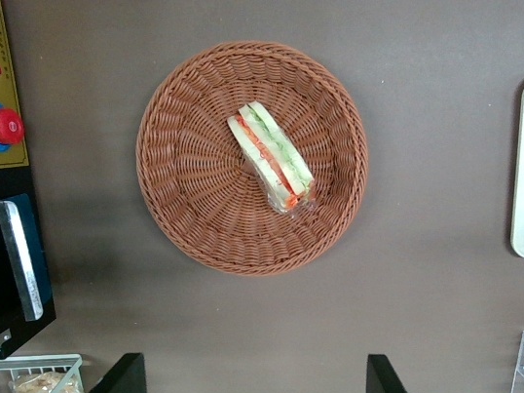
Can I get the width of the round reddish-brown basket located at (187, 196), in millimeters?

290 millimeters

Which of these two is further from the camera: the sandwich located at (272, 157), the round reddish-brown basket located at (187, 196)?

the round reddish-brown basket

